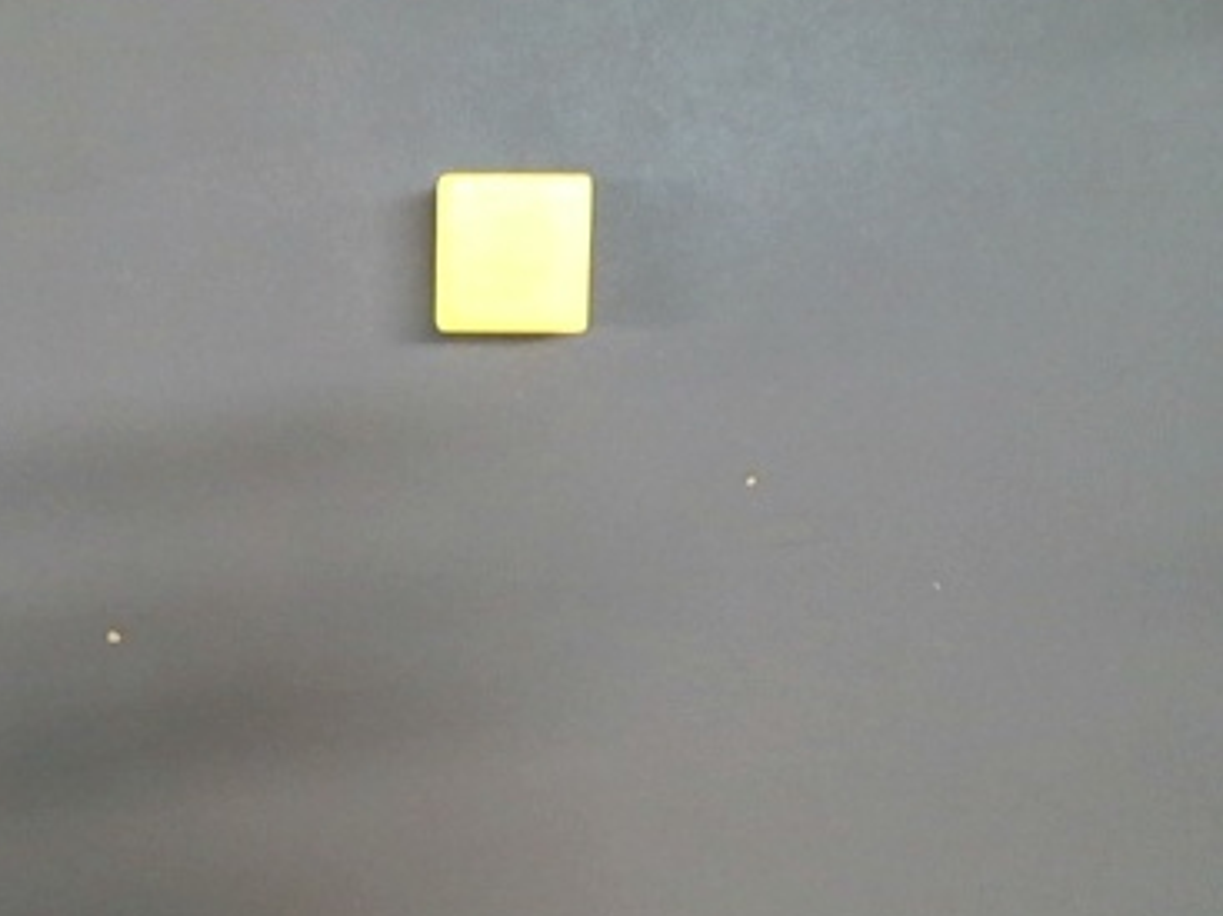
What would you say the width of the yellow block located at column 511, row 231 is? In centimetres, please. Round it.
5

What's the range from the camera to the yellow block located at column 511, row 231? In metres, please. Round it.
0.41

